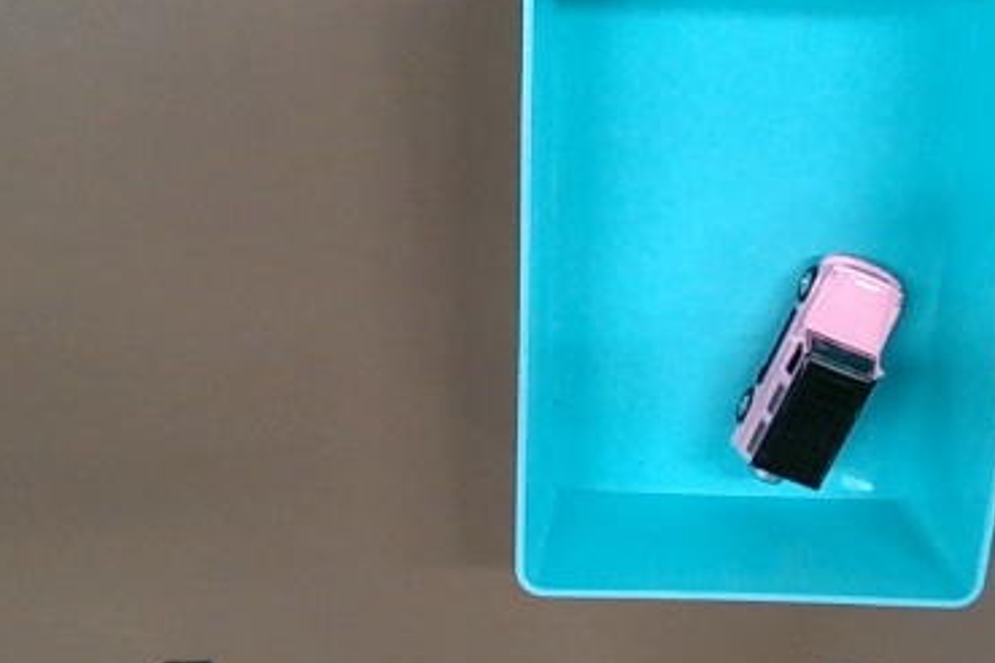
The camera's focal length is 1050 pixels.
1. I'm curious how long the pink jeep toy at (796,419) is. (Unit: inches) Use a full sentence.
The span of the pink jeep toy at (796,419) along its longest direction is 5.1 in.
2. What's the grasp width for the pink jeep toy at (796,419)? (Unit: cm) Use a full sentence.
The width of the pink jeep toy at (796,419) is 5.6 cm.
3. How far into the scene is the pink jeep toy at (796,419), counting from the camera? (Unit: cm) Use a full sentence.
The pink jeep toy at (796,419) lies at roughly 55.6 cm from the camera.
